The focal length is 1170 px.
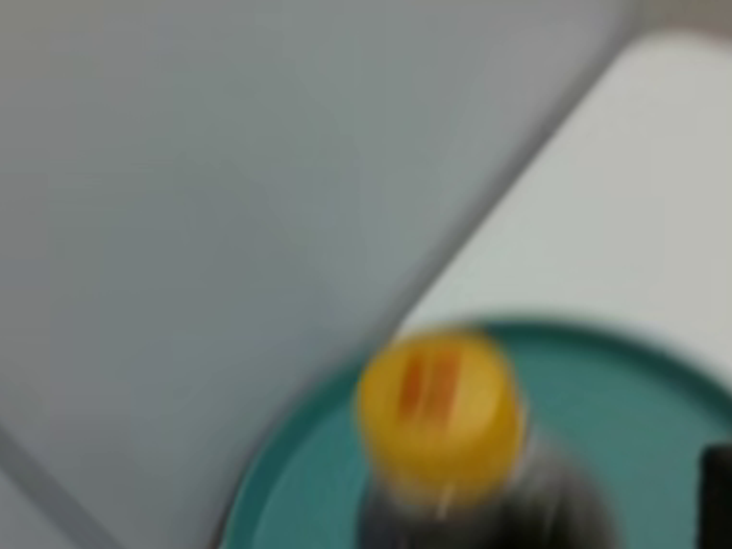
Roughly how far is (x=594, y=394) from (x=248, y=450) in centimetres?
15.2

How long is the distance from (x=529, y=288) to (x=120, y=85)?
0.777 feet

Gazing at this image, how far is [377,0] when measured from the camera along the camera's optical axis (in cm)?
48.6

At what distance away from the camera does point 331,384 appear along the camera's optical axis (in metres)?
0.520

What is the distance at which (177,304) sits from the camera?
0.450 meters

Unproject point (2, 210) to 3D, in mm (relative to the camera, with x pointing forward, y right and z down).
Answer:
(361, -114, -20)

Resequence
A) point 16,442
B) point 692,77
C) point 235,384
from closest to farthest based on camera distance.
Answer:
point 16,442 < point 235,384 < point 692,77

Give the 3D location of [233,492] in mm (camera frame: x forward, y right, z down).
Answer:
(526, -59, 97)

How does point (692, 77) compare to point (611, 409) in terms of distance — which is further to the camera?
point (692, 77)

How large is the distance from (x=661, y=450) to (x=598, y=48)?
11.26 inches

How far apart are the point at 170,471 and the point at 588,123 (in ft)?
0.934

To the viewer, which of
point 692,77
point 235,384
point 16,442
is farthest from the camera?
point 692,77

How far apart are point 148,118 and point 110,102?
0.067 ft

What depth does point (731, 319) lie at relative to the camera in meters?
0.517

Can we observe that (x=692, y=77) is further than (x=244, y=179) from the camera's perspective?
Yes

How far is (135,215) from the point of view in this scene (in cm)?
41.2

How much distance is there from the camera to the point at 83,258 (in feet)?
1.307

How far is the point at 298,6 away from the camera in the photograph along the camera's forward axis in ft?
1.458

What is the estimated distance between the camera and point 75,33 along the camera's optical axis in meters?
0.359

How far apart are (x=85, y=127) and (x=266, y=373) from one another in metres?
0.173

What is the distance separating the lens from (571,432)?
19.03 inches

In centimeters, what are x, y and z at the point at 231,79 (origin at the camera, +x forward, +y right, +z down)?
(42.8, -5.0, -7.2)
